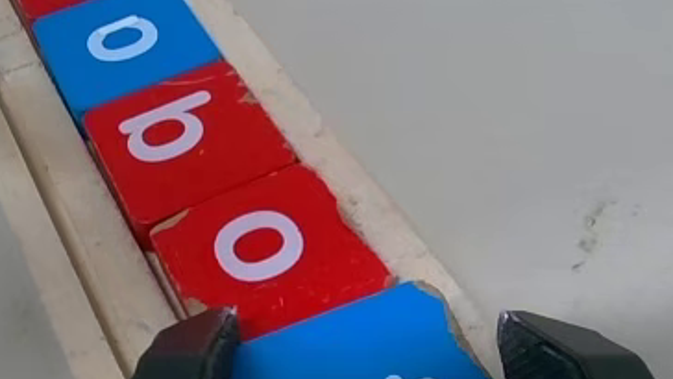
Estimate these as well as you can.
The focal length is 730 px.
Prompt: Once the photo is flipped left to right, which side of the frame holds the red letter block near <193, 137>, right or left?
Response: right

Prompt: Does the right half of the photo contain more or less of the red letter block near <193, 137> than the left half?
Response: less

